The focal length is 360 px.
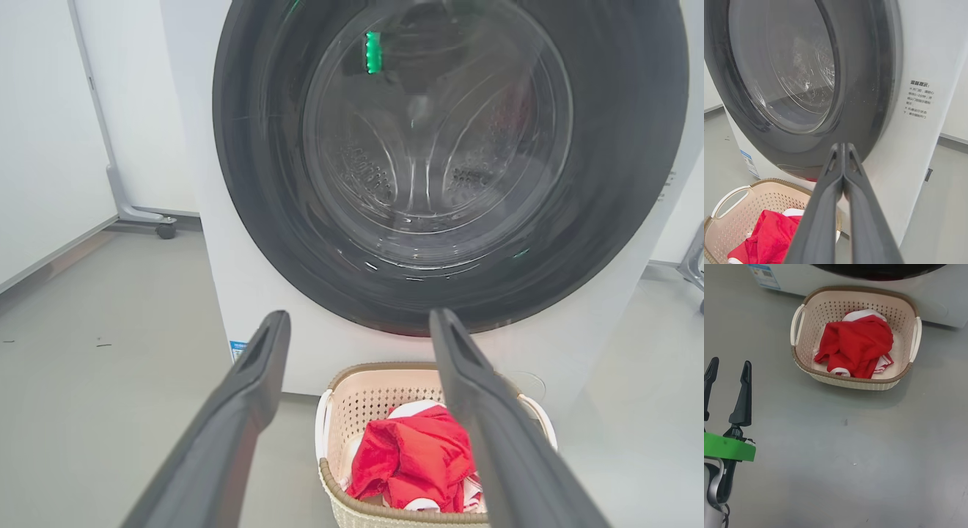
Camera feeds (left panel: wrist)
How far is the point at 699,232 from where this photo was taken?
1.026 m

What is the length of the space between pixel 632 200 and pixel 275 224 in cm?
39.1

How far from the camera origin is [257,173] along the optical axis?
1.386 feet

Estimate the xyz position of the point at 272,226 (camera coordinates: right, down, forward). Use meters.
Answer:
(-0.098, -0.046, 0.452)

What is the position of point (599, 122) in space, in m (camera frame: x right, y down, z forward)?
(0.245, -0.140, 0.351)

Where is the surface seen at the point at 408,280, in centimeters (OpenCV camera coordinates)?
(7.4, 2.2, 46.6)

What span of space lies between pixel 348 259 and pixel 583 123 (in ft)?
0.973

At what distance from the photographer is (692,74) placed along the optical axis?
0.347 metres

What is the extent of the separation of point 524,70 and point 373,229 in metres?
0.241

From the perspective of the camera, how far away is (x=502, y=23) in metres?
0.357

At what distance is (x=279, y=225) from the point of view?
17.83 inches

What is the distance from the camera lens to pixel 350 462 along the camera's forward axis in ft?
1.612

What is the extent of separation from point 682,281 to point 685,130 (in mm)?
1030

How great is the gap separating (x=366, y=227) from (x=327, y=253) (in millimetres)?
60

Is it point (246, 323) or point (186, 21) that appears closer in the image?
point (186, 21)

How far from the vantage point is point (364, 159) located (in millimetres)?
463

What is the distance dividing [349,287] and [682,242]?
1160mm

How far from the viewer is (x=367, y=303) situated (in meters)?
0.477

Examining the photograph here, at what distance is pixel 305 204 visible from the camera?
0.451 meters
